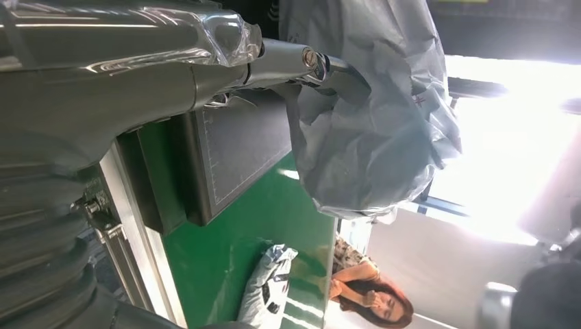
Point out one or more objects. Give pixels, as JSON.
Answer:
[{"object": "package", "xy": [377, 137]}]

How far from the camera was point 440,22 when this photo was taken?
36.7 cm
